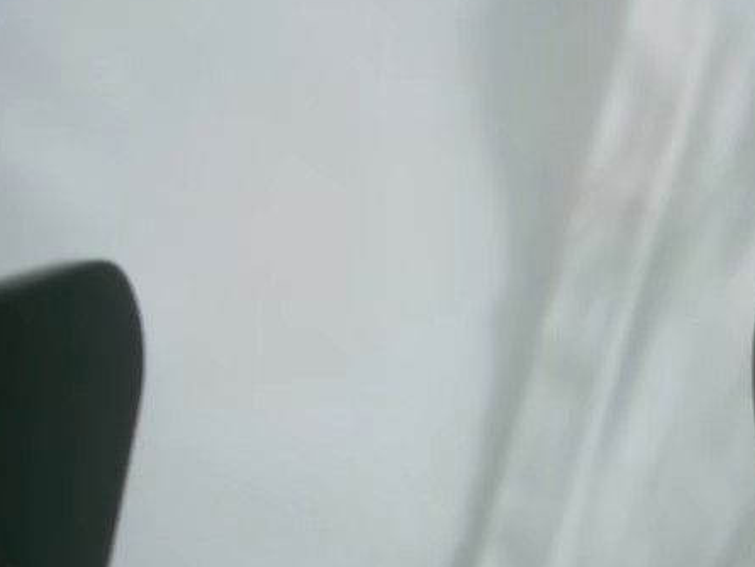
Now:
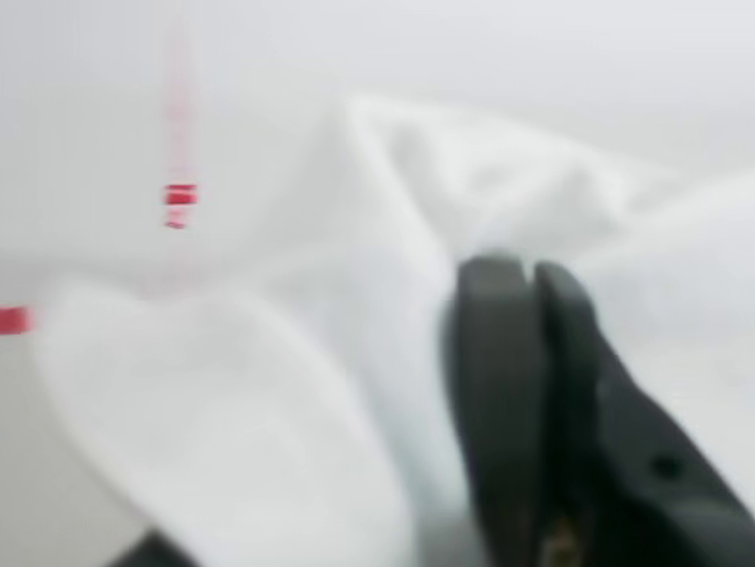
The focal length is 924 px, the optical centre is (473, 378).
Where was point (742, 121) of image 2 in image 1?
out of view
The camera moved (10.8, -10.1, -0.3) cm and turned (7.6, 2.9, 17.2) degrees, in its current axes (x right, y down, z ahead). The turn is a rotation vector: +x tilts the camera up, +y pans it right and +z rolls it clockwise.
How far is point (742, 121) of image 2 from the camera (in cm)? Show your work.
In image 1: out of view, so can't triangulate
Estimated depth ≈ 27.5 cm
